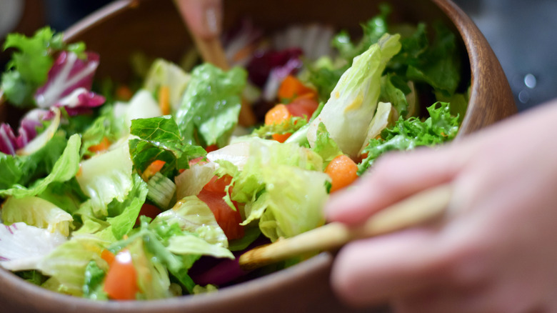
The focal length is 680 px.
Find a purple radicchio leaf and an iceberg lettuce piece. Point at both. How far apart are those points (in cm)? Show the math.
Purple radicchio leaf: at (71, 83), depth ≈ 45.8 cm
Iceberg lettuce piece: at (355, 98), depth ≈ 35.9 cm
Gap in the image plane ≈ 18.3 cm
Depth gap = 45.8 − 35.9 = 9.9 cm
Straight-line distance = √(gap in the image plane² + depth gap²) = √(18.3² + 9.9²) = 20.8 cm
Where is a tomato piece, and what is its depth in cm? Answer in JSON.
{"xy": [222, 206], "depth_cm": 35.0}
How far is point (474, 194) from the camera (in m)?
0.236
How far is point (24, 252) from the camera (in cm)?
34.6
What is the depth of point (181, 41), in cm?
53.0
